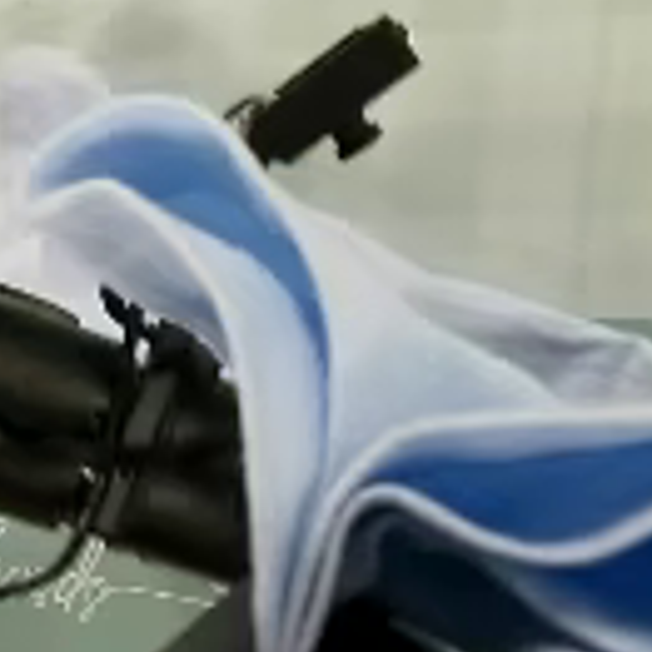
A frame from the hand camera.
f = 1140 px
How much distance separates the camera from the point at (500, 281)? I'd say 0.465 m.
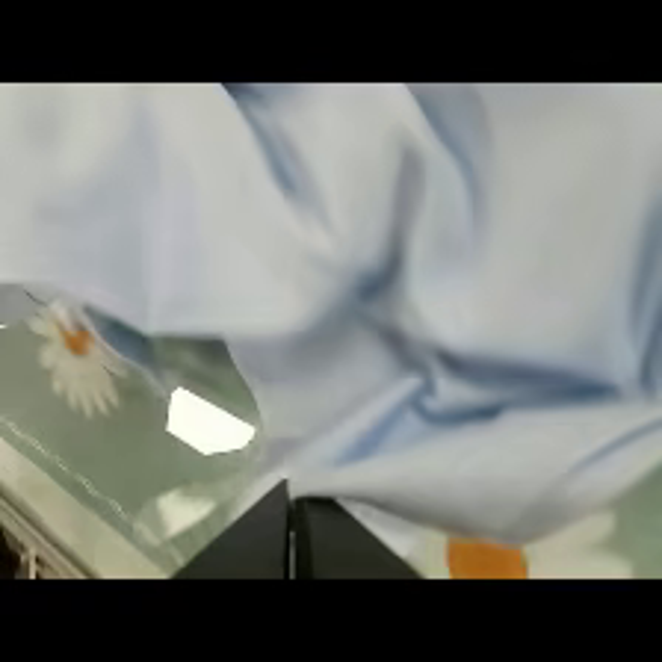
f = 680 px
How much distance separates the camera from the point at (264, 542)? I'd say 0.148 m.
